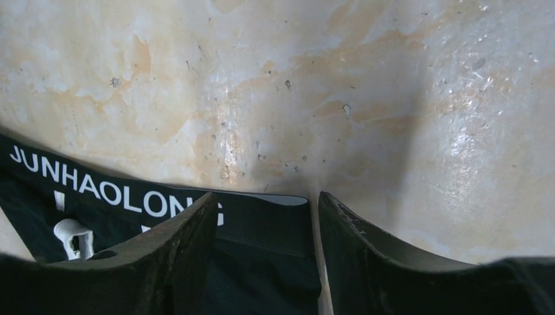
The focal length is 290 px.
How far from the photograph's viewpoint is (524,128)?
11.1 cm

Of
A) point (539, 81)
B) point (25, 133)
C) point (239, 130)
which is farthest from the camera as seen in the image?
point (25, 133)

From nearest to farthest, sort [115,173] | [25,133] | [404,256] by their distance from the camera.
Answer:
[404,256] → [115,173] → [25,133]

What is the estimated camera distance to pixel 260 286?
0.590 ft

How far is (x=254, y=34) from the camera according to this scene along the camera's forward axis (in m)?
0.136

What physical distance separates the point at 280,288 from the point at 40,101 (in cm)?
21.3

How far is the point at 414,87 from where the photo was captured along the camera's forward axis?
0.119m

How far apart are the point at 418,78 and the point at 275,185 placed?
86 millimetres

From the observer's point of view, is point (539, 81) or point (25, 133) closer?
point (539, 81)

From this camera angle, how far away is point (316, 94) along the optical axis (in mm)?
135

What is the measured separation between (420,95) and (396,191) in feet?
0.147

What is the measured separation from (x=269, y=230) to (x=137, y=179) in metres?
0.101

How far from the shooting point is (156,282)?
7.0 cm

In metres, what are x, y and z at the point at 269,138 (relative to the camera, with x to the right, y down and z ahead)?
(-0.004, -0.010, 0.151)

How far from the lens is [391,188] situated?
137 millimetres

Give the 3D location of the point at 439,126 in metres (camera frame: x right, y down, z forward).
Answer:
(0.068, -0.013, 0.121)

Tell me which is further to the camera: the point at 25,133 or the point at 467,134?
the point at 25,133

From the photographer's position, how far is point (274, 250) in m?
0.166

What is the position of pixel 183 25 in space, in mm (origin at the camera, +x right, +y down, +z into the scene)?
(-48, -67, 147)

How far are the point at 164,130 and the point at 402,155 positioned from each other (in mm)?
133

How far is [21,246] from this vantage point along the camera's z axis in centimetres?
29.2

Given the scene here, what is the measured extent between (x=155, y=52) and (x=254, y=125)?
0.069m

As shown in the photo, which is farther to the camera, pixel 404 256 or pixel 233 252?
pixel 233 252
